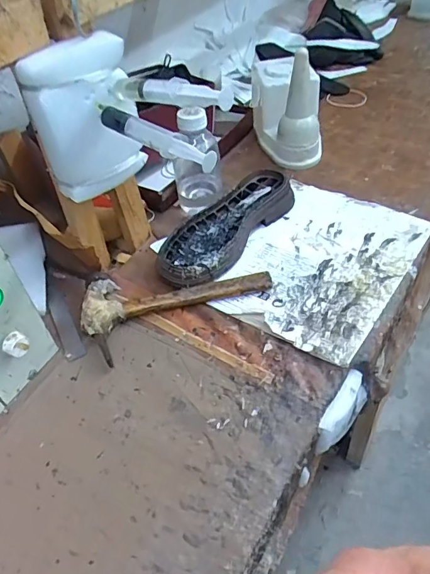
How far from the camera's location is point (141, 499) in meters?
0.418

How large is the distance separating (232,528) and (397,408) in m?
0.909

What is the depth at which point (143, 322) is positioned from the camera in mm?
569

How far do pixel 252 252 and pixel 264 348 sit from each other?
0.522 feet

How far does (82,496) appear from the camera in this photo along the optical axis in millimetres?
427

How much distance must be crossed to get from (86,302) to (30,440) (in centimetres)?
16.9

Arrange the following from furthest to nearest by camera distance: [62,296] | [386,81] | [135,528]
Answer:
[386,81] → [62,296] → [135,528]

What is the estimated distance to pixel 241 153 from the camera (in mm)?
793

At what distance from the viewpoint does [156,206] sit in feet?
2.366

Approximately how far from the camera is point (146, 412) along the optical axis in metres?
0.483

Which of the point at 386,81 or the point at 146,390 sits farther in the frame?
the point at 386,81

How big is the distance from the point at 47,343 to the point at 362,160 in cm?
56.8

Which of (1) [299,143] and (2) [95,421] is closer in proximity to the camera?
(2) [95,421]

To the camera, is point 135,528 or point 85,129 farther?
point 85,129

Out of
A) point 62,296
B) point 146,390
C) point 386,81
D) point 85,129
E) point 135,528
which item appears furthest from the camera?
point 386,81

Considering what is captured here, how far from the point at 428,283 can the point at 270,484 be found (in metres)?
0.417

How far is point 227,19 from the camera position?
112.0 cm

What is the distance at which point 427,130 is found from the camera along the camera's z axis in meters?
0.792

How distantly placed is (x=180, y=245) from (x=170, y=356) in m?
0.172

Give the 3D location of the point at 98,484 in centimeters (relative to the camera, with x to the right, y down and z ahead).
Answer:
(-11.2, 18.9, 43.1)

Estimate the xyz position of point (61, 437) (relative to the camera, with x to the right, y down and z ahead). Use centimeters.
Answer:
(-16.0, 15.7, 47.0)

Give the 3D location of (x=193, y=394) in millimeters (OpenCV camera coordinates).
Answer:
(-24, 117, 489)

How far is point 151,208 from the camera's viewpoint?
0.728m
